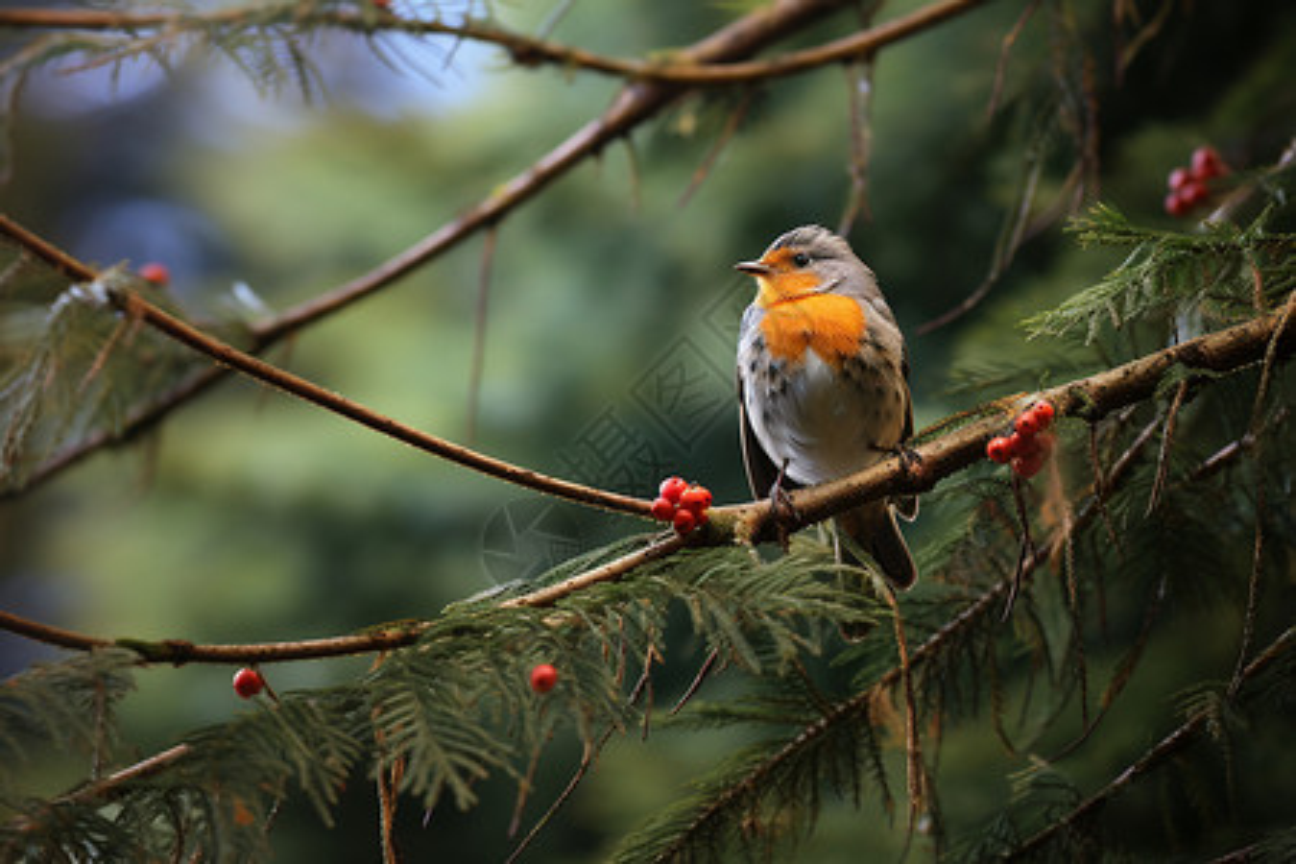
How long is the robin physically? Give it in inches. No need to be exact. 5
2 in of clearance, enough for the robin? No
